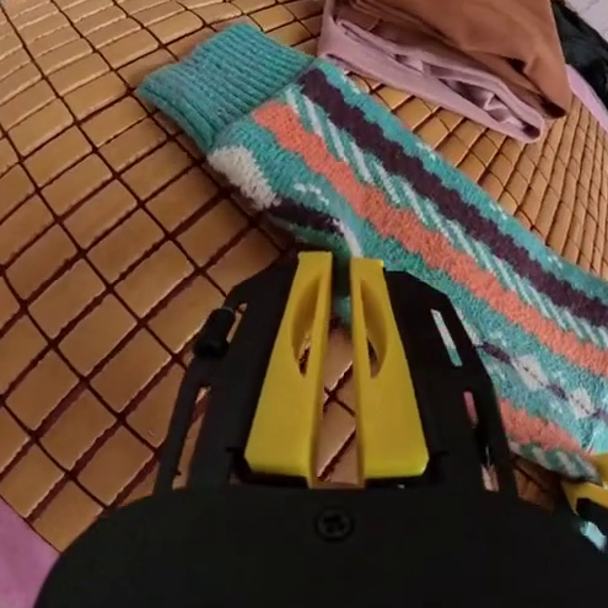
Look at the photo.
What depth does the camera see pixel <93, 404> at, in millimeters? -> It's roughly 143 mm from the lens.
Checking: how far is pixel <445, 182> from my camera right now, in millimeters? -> It's roughly 216 mm from the lens.
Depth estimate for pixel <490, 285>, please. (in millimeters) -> Roughly 214 mm.
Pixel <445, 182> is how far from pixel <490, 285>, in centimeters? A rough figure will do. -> ~8 cm
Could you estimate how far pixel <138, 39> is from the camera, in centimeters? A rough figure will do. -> About 18 cm.
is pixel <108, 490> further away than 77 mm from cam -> Yes
